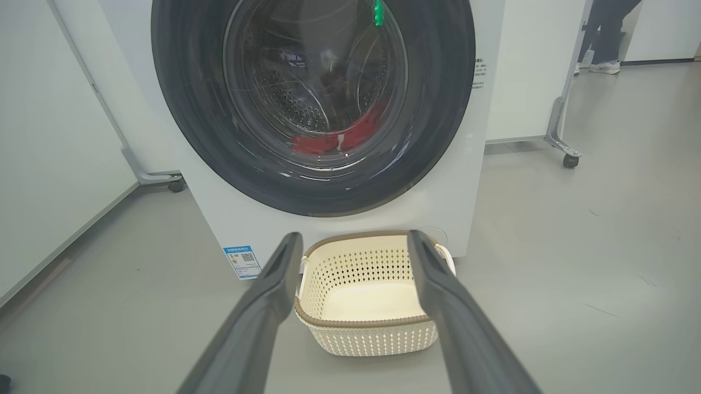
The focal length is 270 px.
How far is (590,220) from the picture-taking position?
761 millimetres

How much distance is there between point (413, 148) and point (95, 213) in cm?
100.7

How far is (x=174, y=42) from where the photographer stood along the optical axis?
1.164 feet

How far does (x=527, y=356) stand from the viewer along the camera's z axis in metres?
0.478

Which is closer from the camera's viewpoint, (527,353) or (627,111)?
(527,353)

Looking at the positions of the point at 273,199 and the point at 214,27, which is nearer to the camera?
the point at 214,27

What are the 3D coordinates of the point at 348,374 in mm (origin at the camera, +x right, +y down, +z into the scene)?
(-6, 292, 460)

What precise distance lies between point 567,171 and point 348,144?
943 millimetres

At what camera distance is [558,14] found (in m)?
0.831

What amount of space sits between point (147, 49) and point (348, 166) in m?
0.345

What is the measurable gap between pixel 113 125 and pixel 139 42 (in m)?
0.732

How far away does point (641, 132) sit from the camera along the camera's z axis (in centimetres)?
119.1

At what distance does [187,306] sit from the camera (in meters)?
0.572

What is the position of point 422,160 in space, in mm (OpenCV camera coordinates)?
(117, -78, 446)

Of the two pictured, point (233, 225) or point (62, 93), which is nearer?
point (233, 225)

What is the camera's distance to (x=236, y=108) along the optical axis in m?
0.435

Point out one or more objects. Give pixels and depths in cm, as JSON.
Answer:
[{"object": "basket", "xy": [378, 342], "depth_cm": 41.2}]

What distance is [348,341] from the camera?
414mm
